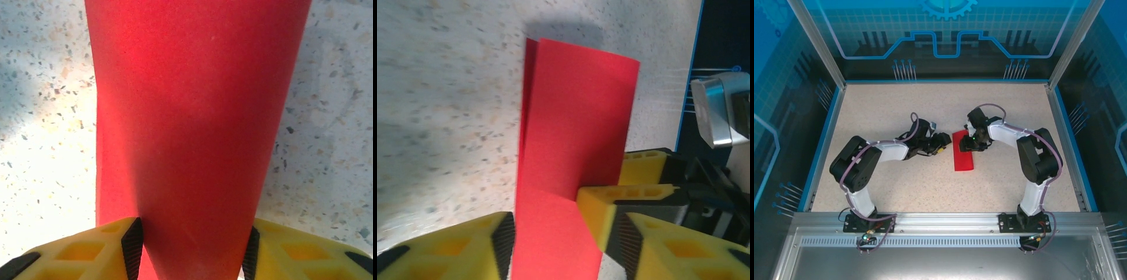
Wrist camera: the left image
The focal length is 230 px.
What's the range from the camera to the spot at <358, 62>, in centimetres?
7.3 cm
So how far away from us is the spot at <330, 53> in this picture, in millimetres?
75 mm
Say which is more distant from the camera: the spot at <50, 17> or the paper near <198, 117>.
the spot at <50, 17>
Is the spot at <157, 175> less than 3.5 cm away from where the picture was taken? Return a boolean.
false
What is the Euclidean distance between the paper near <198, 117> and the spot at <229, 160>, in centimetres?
1.7 cm
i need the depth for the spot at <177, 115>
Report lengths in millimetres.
78 mm
